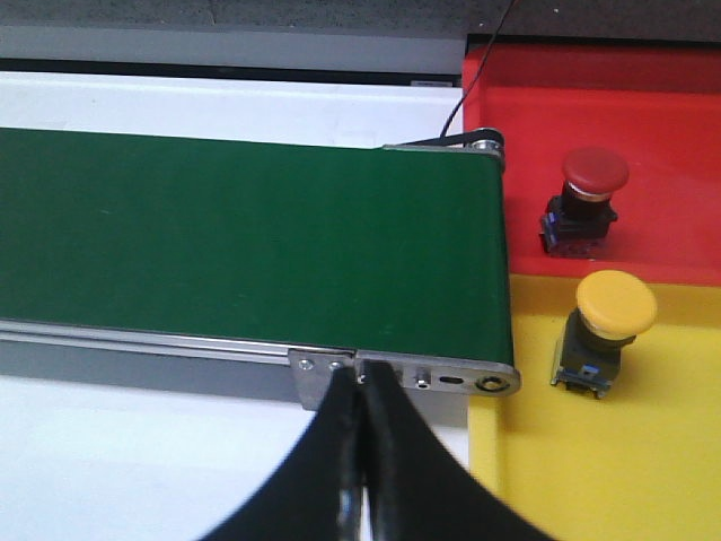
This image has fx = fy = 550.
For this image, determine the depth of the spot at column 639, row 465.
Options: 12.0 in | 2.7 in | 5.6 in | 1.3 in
12.0 in
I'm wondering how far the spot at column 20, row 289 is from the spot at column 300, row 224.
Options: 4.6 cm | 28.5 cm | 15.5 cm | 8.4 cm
15.5 cm
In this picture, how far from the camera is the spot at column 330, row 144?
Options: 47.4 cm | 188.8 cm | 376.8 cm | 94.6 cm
47.4 cm
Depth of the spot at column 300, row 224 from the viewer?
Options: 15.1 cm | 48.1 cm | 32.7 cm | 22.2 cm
32.7 cm
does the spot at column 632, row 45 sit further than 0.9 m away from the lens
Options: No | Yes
No
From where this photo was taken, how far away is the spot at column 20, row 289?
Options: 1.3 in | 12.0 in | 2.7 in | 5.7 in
12.0 in
